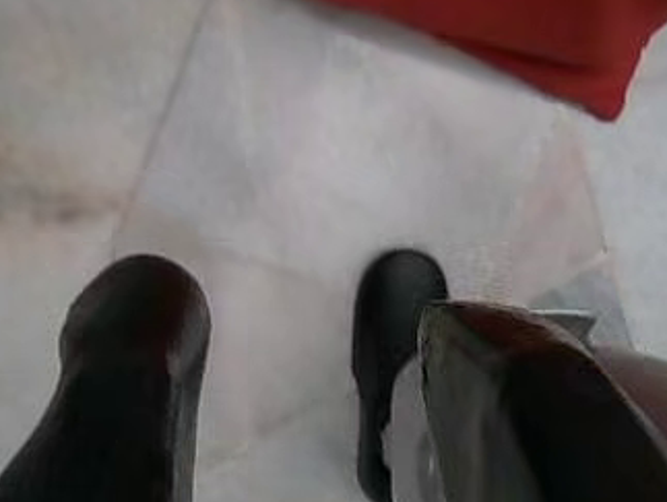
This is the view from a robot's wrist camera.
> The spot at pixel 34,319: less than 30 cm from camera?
nope
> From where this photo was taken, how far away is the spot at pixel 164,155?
61.4 cm
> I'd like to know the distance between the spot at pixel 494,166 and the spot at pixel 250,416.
25.6 cm
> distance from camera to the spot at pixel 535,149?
62.7 cm
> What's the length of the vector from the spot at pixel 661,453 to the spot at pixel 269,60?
57.0 cm
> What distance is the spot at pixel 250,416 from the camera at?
62.5 cm
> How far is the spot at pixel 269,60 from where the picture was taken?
61.4 cm
